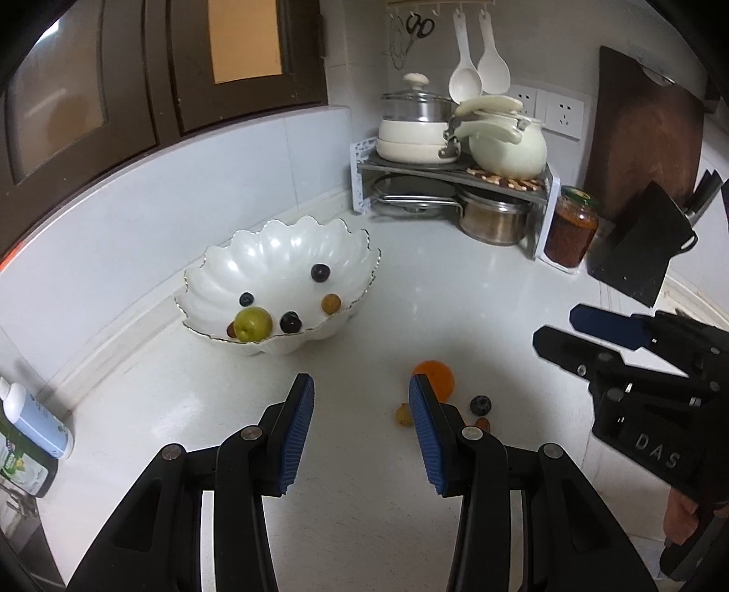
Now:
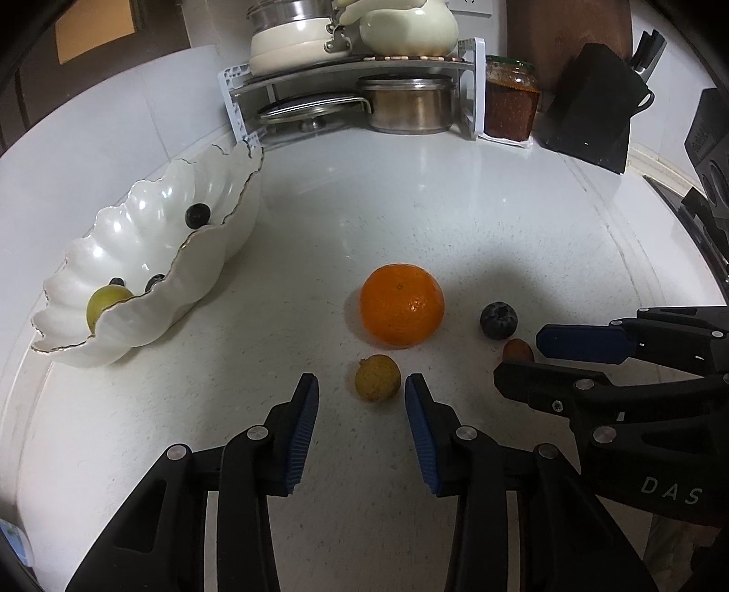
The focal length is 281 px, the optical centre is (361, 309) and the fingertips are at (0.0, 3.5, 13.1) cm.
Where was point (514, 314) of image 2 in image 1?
[490, 404]
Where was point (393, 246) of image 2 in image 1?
[451, 322]
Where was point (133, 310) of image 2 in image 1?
[283, 340]
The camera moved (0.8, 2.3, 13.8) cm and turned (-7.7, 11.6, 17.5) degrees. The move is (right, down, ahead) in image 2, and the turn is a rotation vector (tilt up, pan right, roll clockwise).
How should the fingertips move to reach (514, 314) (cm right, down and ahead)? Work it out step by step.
In image 1: (490, 404)
Lens distortion: too large to triangulate
Depth by eye: about 14.3 cm
Right of the camera: about 8.7 cm
Down from the camera: about 0.3 cm
From the fingertips = (right, down, depth) - fingertips = (8.7, 0.3, 14.3) - (0.0, 3.5, 13.1) = (8.7, -3.2, 1.2) cm
Between the fingers? no
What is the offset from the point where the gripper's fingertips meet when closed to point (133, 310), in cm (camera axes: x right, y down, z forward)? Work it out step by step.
In image 1: (283, 340)
Lens distortion: too large to triangulate
Depth by eye: about 11.5 cm
Right of the camera: about -12.3 cm
Down from the camera: about 0.1 cm
From the fingertips = (right, down, depth) - fingertips = (-12.3, 0.1, 11.5) - (0.0, 3.5, 13.1) = (-12.3, -3.4, -1.6) cm
Between the fingers? no
